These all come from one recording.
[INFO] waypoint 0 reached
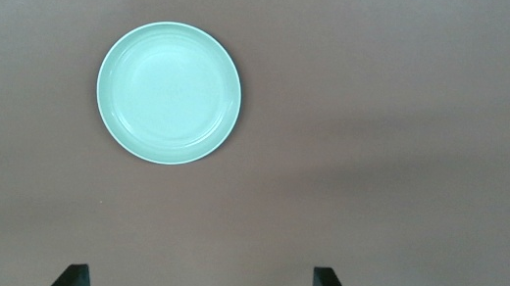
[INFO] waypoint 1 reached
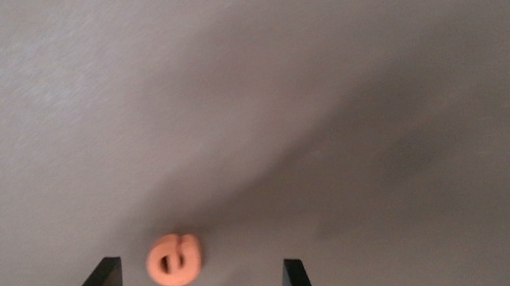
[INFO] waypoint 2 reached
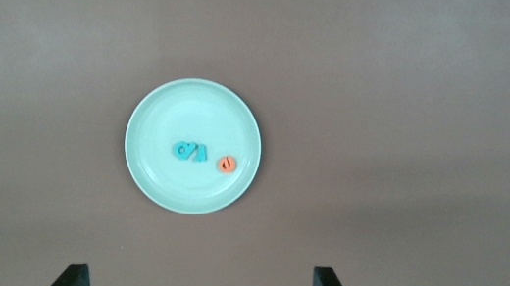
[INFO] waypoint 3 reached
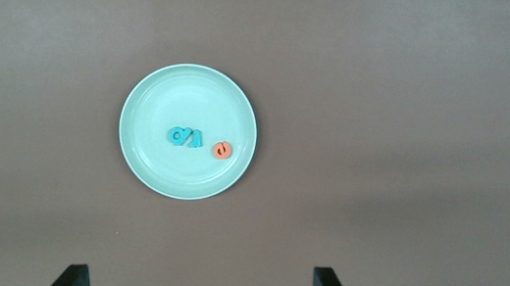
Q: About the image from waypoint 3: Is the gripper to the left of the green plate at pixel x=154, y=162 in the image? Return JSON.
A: {"result": false}
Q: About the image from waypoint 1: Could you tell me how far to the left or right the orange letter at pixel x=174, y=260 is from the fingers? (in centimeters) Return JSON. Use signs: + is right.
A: {"right_cm": -1.6}
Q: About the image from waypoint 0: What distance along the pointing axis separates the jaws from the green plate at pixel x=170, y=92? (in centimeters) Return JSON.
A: {"result_cm": 39.3}
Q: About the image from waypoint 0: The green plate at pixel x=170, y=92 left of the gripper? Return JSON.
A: {"result": true}
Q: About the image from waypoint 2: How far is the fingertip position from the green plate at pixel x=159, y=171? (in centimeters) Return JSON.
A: {"result_cm": 42.4}
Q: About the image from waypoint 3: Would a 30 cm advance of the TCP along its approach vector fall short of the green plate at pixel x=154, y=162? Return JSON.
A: {"result": true}
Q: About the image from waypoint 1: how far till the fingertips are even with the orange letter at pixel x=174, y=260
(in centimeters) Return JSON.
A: {"result_cm": 2.0}
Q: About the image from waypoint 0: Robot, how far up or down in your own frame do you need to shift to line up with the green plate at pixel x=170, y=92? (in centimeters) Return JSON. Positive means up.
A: {"up_cm": 8.0}
